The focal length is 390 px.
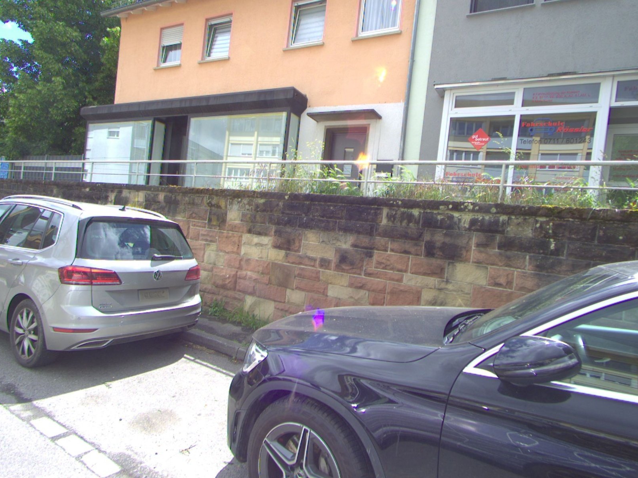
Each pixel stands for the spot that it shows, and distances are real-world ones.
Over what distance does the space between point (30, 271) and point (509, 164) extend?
476 centimetres

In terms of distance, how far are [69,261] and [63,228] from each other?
0.45m

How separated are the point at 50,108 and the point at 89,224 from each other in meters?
13.9

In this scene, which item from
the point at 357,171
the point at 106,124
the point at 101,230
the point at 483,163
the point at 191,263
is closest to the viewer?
the point at 101,230

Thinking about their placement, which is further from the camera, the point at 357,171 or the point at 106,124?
the point at 106,124

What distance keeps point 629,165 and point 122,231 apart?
4800 mm

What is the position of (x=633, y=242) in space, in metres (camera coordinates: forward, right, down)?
(3.36, 2.72, 0.03)

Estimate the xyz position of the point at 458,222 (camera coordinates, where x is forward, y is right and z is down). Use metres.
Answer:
(4.13, 1.47, -0.17)

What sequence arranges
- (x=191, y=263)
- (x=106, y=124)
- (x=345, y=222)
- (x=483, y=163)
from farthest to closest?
(x=106, y=124)
(x=345, y=222)
(x=191, y=263)
(x=483, y=163)

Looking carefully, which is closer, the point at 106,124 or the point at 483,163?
the point at 483,163

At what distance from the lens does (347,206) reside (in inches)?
191

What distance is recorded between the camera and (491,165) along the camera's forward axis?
417 centimetres

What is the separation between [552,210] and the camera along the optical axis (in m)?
3.68

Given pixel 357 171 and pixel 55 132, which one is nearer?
pixel 357 171

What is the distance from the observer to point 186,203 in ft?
20.9

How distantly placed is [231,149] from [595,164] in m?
8.99

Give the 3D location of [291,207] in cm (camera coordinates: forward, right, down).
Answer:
(526, -37, -40)

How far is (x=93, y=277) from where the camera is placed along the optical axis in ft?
11.9

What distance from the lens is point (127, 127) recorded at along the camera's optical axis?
12.8 meters

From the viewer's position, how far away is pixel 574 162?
379 cm

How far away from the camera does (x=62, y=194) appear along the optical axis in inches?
334

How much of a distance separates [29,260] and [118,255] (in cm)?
81

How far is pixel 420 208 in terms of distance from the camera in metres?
4.35
